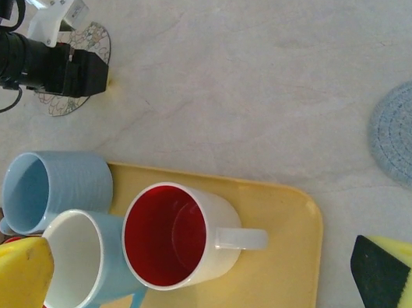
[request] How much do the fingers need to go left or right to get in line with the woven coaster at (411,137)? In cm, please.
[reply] right 17.7
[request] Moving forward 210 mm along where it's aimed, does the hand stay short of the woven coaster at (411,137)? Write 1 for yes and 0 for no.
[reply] 0
